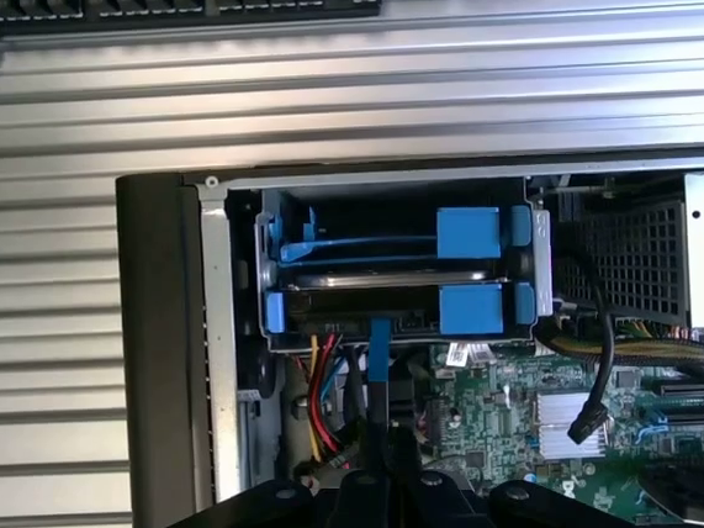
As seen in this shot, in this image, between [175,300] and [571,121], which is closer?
[175,300]

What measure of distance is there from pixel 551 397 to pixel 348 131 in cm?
24.0

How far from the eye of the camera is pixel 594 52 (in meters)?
0.363

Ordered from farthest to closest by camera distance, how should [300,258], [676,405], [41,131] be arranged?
[41,131], [676,405], [300,258]

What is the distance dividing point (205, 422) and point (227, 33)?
29.4cm

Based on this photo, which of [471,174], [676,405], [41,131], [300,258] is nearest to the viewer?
[471,174]

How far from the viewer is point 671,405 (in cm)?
34.0

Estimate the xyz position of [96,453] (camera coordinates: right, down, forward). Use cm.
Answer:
(-19.7, 14.6, 37.1)

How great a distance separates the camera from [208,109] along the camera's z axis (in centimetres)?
36.6

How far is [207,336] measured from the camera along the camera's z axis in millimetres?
194

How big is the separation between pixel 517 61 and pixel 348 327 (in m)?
0.273

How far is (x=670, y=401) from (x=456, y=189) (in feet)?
0.820

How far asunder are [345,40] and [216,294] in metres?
0.254

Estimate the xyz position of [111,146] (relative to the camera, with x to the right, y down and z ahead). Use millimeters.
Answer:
(-184, -90, 367)

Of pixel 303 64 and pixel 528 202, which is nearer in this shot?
pixel 528 202

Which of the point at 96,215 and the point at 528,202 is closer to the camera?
the point at 528,202

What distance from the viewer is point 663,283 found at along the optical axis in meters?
0.209

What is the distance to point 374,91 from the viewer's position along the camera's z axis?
364 mm

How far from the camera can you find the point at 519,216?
0.654 ft

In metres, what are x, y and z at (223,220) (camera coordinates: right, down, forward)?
(-0.051, -0.017, 0.193)

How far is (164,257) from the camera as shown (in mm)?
192

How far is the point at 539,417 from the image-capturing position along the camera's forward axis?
13.29 inches

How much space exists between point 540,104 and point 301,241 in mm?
237
